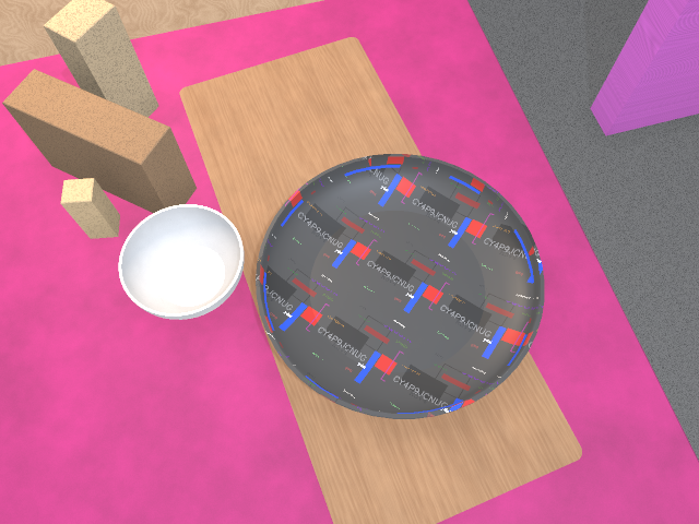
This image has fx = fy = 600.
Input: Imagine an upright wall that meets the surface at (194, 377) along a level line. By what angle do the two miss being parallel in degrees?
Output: 90
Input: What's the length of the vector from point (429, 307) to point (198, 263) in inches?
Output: 8.7
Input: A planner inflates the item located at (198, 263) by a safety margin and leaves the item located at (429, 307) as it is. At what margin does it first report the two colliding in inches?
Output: 0.5
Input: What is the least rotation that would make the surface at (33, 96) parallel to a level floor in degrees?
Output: 0
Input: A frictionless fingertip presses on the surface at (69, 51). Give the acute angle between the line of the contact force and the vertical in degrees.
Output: 90
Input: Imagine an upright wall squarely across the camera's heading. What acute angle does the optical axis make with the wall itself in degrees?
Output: 25
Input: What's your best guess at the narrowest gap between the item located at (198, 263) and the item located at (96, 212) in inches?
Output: 1.3
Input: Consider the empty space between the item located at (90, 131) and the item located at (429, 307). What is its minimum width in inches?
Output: 3.9
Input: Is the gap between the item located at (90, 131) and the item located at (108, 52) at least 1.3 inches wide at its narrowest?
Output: Nope
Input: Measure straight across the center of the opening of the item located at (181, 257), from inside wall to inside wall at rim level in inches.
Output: 4.1
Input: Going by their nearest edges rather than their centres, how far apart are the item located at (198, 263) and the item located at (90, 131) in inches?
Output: 0.4
